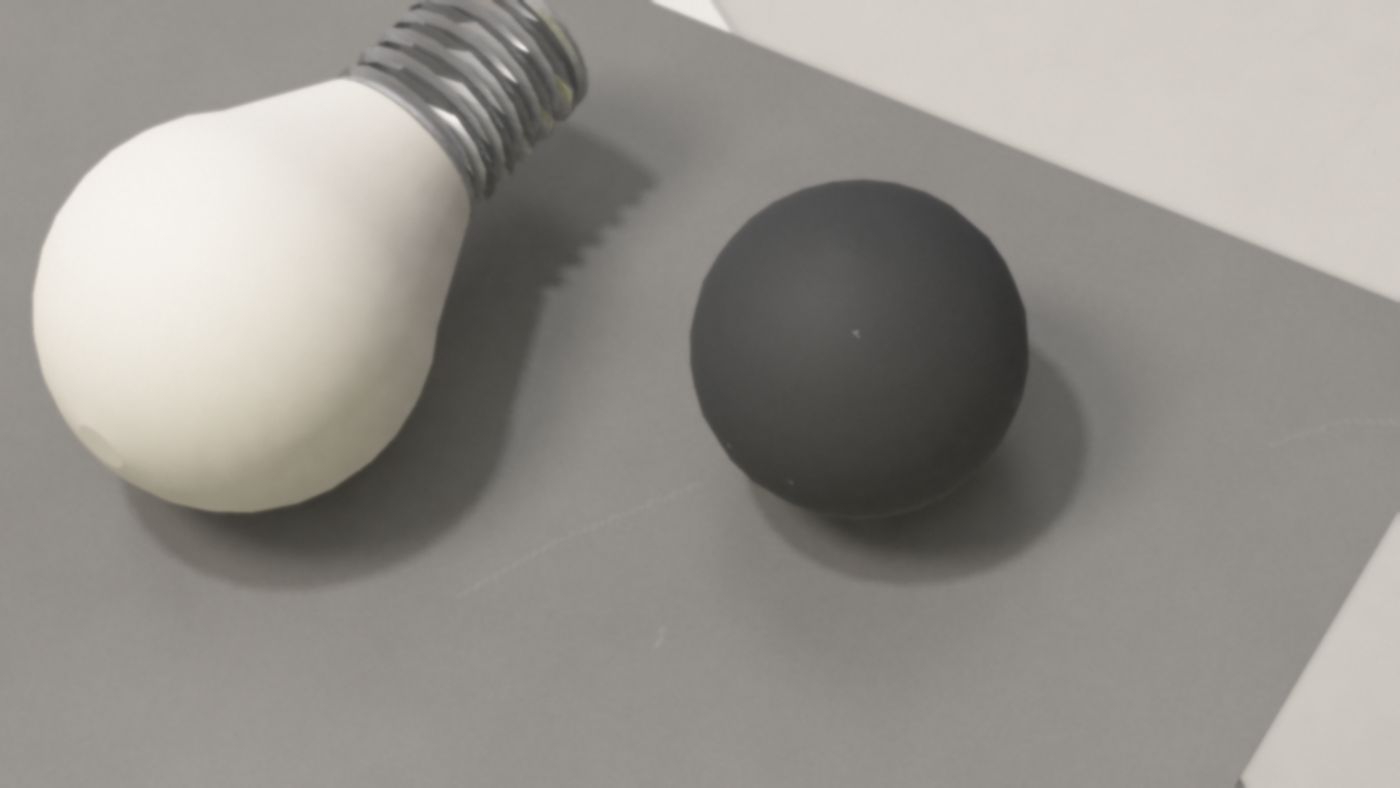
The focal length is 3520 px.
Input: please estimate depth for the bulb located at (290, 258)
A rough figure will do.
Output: 0.43 metres.
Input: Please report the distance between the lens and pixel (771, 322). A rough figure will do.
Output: Estimated at 0.43 metres.
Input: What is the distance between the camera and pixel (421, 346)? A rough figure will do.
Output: Approximately 0.44 metres.
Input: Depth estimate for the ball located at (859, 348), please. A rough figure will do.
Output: Close to 0.42 metres.
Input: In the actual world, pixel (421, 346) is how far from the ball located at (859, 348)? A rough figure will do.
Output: It's about 0.06 metres.
